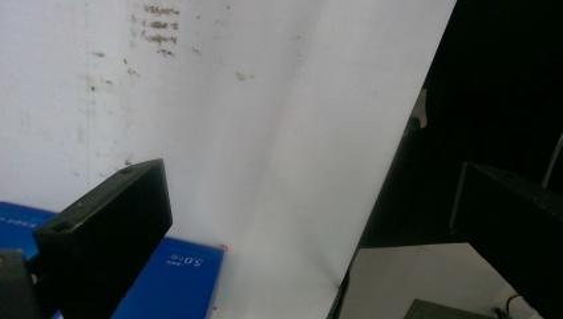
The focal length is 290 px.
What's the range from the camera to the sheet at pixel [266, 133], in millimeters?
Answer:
278 mm
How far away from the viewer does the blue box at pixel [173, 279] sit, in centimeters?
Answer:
26.8 cm
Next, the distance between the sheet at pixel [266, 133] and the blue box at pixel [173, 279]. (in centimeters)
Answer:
16.3 cm
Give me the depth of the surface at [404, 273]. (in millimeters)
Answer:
1146 mm
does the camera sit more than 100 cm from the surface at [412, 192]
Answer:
nope
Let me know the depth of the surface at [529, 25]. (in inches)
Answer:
14.8 in
